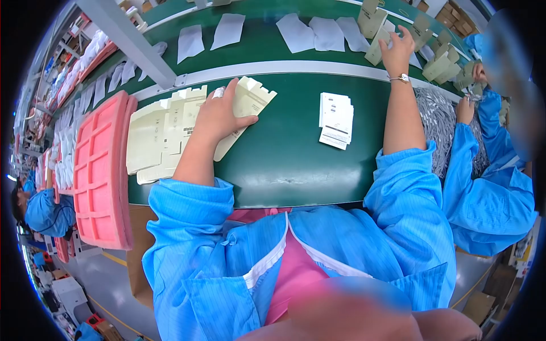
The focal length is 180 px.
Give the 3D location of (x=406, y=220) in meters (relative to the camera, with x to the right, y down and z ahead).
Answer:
(0.169, 0.064, 0.180)

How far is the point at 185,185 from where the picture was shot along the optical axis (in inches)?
9.92

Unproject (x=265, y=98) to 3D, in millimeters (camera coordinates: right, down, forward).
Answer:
(-29, -159, 357)

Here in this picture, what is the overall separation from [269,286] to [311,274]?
65 mm

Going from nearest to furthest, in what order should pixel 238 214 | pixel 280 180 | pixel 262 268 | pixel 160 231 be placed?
pixel 262 268 < pixel 160 231 < pixel 280 180 < pixel 238 214

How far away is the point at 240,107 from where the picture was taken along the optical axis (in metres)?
0.354

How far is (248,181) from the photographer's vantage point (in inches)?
13.56

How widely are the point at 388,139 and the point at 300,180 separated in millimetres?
202

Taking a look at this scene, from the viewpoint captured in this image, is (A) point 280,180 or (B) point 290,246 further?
(A) point 280,180

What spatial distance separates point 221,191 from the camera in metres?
0.280

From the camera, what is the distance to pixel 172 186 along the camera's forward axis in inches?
10.07

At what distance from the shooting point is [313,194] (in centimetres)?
33.9

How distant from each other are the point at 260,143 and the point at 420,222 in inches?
12.21

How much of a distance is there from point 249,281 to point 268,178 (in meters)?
0.211

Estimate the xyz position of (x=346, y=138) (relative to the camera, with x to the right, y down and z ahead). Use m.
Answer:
(0.135, -0.067, 0.331)

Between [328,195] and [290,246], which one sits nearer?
[290,246]

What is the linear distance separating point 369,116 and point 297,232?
29.0cm

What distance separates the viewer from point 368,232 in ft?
0.716

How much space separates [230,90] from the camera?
0.306 metres

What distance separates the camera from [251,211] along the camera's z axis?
465 millimetres

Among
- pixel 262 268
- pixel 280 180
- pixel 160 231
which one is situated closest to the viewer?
pixel 262 268

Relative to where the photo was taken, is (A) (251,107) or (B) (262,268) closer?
(B) (262,268)

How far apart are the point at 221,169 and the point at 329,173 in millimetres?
218
